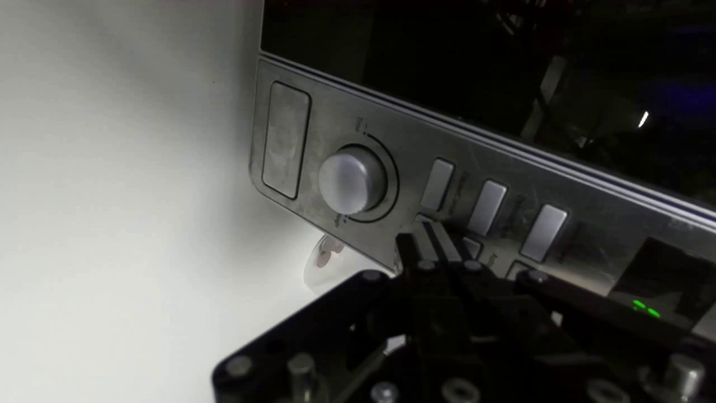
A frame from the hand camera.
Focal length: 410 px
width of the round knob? 3.0 cm
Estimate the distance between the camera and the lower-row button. 16.7 cm
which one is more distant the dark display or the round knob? the round knob
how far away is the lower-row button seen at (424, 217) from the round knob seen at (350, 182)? 3.4 cm
